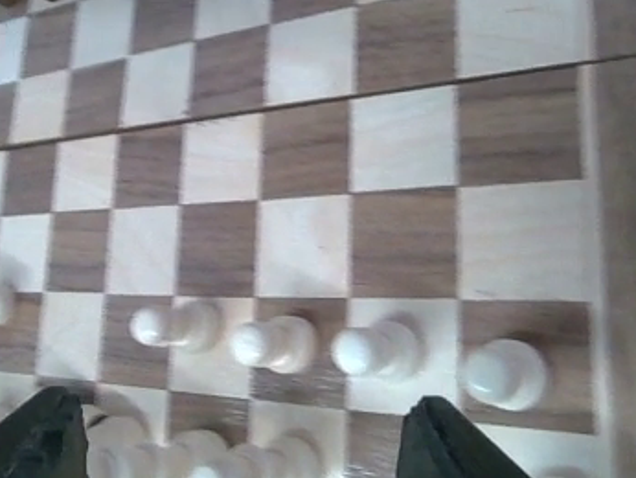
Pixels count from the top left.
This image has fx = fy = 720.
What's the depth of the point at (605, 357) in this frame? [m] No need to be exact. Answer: around 0.17 meters
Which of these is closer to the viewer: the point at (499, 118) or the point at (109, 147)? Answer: the point at (499, 118)
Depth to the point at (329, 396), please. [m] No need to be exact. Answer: around 0.20 meters
